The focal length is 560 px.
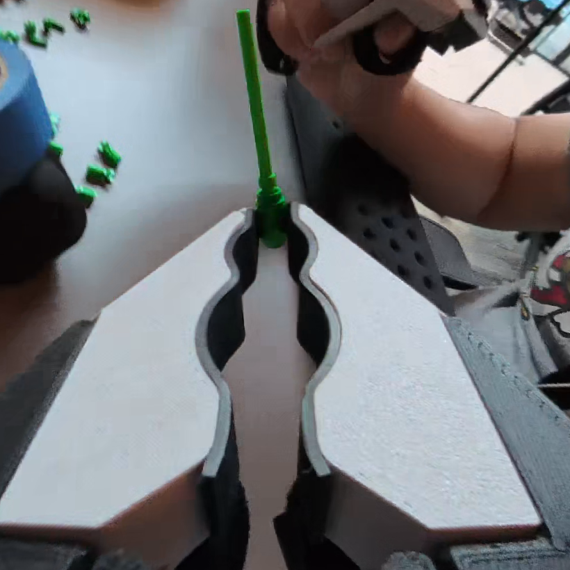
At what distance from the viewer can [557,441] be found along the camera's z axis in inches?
2.96

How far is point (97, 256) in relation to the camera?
0.841ft

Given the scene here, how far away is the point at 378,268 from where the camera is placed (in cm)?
10.9

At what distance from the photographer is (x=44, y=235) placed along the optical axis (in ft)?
0.687

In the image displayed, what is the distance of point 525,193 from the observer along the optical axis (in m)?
0.452

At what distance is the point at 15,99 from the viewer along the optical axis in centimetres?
18.4

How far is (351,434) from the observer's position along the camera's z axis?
0.076 meters

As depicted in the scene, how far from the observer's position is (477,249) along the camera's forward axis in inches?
81.52
